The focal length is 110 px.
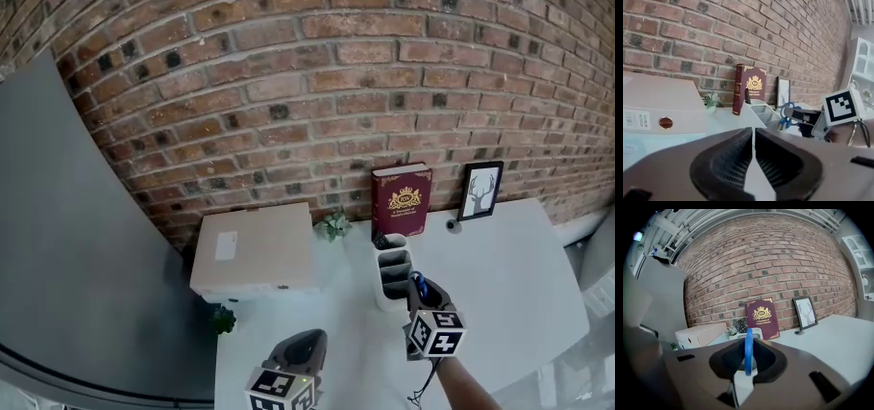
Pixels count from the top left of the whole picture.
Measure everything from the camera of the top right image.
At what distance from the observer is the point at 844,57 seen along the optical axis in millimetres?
1594

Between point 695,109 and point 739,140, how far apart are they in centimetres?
16.6

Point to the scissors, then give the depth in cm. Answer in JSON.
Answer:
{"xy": [785, 123], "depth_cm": 32.6}

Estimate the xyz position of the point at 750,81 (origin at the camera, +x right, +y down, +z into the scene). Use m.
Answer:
(0.011, -0.086, 0.487)

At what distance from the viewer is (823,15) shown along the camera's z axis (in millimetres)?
727

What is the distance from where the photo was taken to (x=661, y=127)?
18.8 centimetres

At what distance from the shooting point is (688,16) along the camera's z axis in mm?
289

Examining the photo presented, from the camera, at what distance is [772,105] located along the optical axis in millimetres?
723

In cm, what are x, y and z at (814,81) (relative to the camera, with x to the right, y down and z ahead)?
(73.0, -18.3, 106.1)

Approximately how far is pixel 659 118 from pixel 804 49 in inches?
36.81

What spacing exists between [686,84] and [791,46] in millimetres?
660

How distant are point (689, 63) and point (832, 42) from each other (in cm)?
161.5

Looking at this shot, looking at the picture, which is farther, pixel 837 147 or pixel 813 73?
pixel 813 73

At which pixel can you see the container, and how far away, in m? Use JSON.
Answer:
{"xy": [764, 115], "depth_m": 0.397}

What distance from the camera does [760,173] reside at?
0.260m

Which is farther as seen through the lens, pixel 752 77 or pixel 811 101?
pixel 811 101

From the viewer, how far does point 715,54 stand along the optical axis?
1.356ft

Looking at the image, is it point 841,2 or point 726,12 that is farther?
point 841,2

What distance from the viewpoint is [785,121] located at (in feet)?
1.055
